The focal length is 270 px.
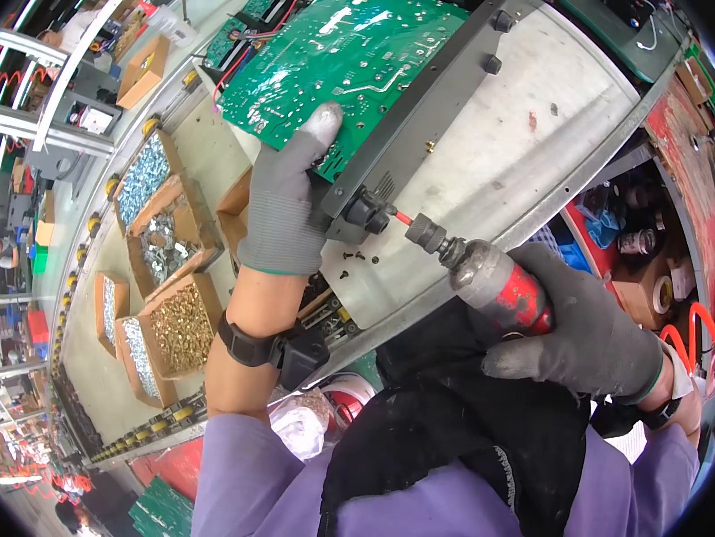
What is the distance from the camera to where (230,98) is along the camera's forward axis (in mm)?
203

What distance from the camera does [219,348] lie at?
227 mm

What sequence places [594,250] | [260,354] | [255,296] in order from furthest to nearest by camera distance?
[594,250] → [260,354] → [255,296]

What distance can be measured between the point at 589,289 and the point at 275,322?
0.232 metres

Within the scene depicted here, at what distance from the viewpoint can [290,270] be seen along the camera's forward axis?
19.9 centimetres

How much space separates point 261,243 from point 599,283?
225 millimetres

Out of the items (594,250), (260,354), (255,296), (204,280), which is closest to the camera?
(255,296)

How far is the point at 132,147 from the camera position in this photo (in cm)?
42.6

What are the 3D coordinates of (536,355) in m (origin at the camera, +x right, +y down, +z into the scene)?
(0.101, 0.049, 0.125)

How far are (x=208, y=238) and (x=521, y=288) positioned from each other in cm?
42.7

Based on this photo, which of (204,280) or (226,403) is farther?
(204,280)

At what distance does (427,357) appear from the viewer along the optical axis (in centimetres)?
31.9

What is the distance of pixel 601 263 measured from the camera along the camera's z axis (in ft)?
1.977

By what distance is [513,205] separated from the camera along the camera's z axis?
25.7cm

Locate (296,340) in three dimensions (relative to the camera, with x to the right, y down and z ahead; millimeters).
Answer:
(-49, 57, 210)

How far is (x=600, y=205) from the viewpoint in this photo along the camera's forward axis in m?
0.586

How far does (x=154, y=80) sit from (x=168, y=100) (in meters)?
0.065

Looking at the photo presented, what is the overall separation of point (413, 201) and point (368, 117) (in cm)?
11.8

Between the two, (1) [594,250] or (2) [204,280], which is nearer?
(2) [204,280]

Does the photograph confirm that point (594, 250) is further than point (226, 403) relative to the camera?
Yes

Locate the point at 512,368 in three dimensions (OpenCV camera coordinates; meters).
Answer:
(0.087, 0.056, 0.129)

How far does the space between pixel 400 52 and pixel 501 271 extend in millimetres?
188

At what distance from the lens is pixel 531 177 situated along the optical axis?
25.2 cm
